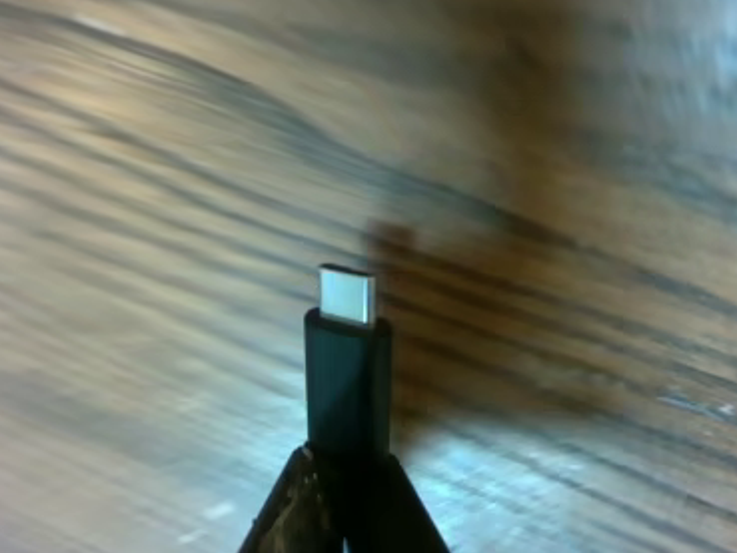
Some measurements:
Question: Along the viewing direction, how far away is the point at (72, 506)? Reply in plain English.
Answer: About 13.4 centimeters from the camera.

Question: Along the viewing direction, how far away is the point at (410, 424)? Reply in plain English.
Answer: About 10.7 centimeters from the camera.

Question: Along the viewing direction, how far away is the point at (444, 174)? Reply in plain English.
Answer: About 9.2 centimeters from the camera.

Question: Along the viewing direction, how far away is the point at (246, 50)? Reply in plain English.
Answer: About 9.3 centimeters from the camera.

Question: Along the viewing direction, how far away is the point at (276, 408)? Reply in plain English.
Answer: About 11.2 centimeters from the camera.

